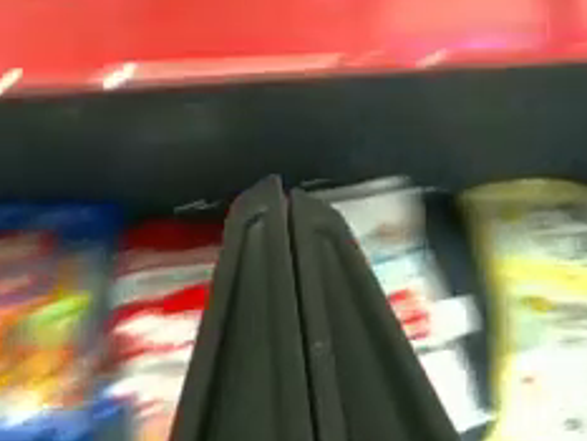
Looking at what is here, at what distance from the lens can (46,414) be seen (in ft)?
1.93

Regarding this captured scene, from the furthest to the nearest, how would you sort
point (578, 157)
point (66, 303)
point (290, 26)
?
point (578, 157) → point (66, 303) → point (290, 26)

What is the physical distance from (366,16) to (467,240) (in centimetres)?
49.9

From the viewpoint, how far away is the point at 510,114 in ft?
2.50

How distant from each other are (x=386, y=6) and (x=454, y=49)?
0.03 metres

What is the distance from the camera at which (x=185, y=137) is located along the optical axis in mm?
729

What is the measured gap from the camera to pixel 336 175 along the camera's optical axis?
30.76 inches

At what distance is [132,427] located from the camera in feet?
2.02

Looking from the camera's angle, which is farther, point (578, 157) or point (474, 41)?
point (578, 157)

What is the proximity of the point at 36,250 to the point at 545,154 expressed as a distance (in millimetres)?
473

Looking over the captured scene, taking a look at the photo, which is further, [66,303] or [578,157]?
[578,157]

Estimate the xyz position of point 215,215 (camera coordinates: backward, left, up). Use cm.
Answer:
(-78.6, 7.4, 0.4)

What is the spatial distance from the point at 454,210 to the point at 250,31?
534 millimetres

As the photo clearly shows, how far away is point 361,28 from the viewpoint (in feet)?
1.01

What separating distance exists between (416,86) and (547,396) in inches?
10.88

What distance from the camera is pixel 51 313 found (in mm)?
654

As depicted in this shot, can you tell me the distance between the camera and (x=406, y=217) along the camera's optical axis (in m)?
0.72

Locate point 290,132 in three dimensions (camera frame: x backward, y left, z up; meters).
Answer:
(-0.741, 0.003, 0.077)

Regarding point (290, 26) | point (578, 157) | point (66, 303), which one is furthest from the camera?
point (578, 157)

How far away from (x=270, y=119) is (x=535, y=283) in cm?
26.5

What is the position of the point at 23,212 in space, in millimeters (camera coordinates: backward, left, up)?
(-731, 242, 6)

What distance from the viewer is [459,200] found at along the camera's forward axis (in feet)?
2.67
